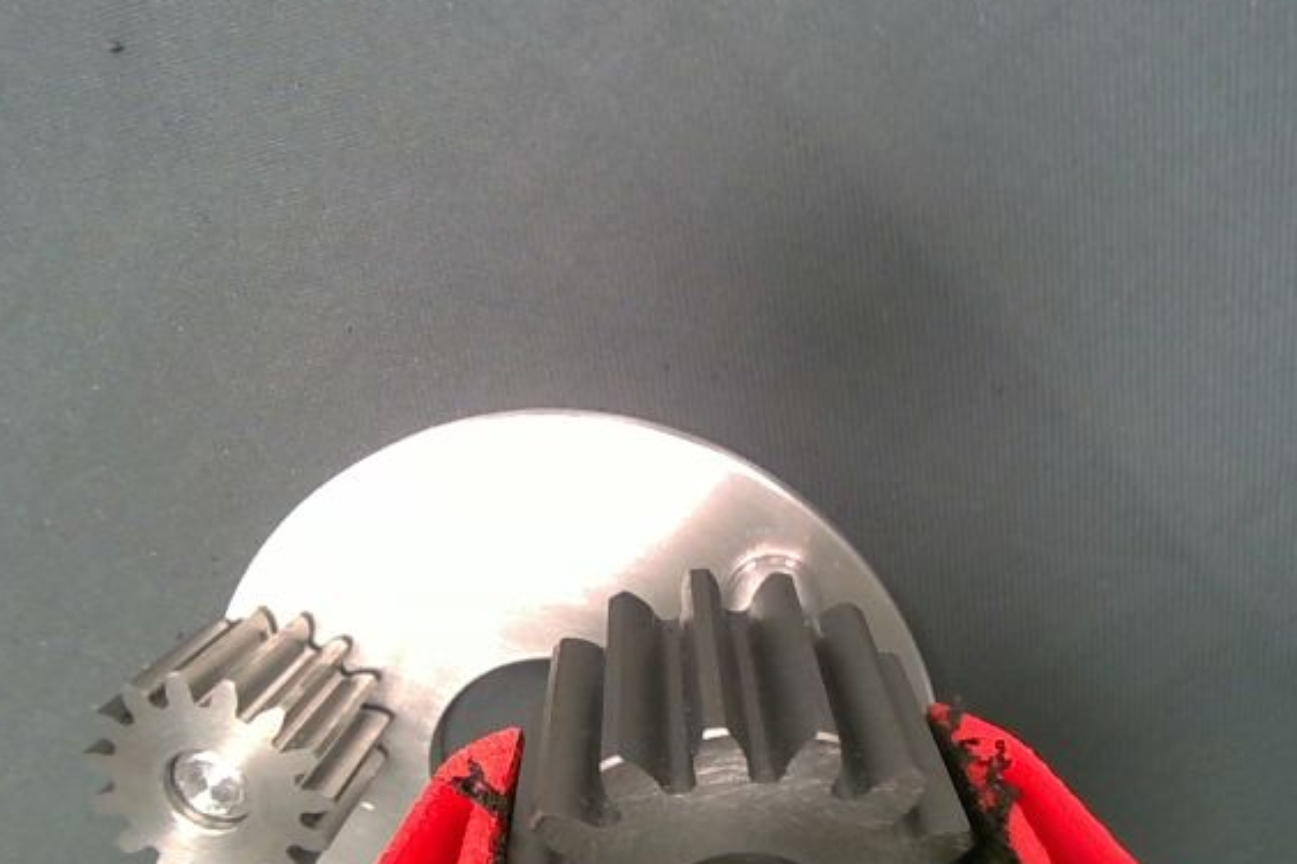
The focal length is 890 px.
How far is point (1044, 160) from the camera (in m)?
0.13
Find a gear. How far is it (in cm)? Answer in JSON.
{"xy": [740, 830], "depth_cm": 7.4}
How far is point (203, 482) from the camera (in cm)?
15.8
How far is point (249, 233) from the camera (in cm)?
14.3
